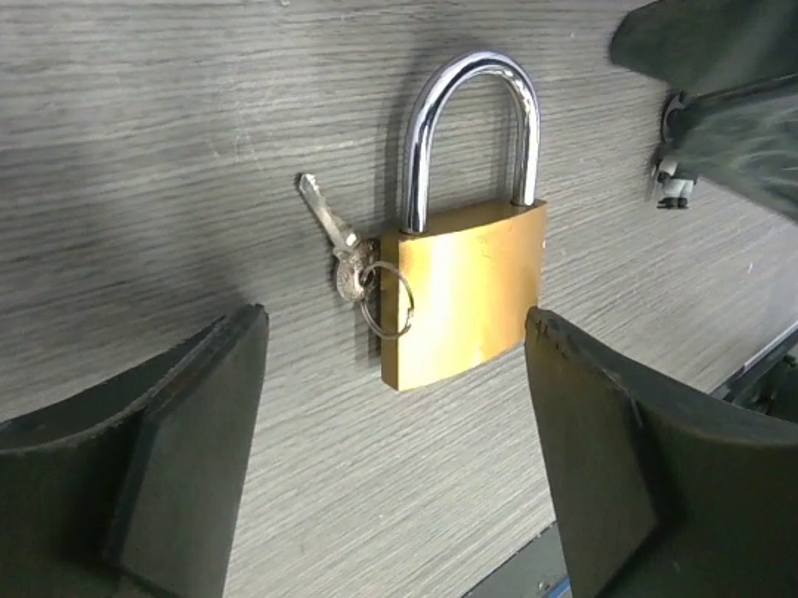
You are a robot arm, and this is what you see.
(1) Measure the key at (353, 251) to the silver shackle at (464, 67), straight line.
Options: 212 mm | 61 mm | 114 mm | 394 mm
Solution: 61 mm
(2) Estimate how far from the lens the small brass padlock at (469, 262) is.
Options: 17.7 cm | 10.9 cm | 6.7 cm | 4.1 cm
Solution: 17.7 cm
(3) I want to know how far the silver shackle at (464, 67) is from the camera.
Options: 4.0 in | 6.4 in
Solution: 6.4 in
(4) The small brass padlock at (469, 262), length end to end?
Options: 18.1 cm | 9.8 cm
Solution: 9.8 cm
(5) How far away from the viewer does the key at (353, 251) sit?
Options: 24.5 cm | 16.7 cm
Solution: 16.7 cm
